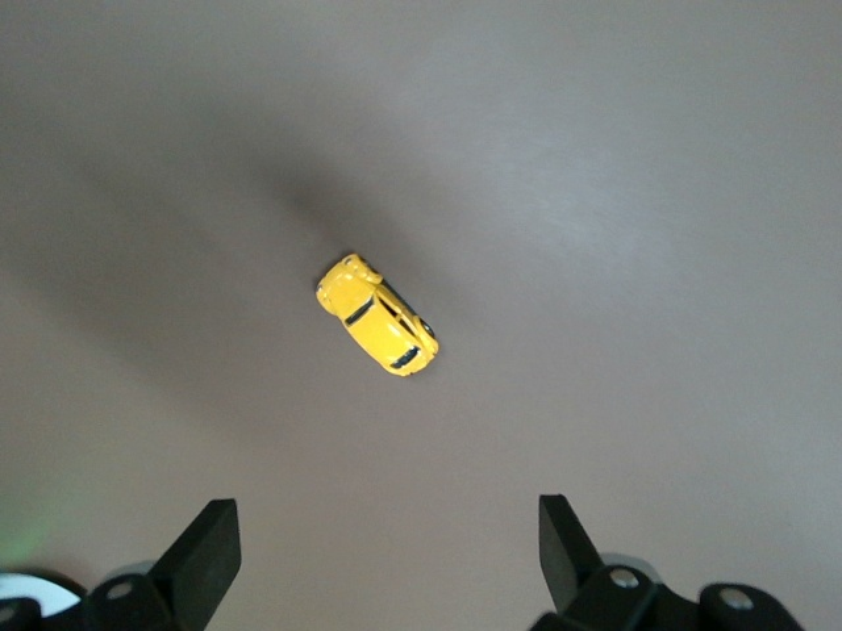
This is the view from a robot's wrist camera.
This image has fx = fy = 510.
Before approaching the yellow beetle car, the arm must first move 38 mm left and 54 mm up.
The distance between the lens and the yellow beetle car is 357 mm.
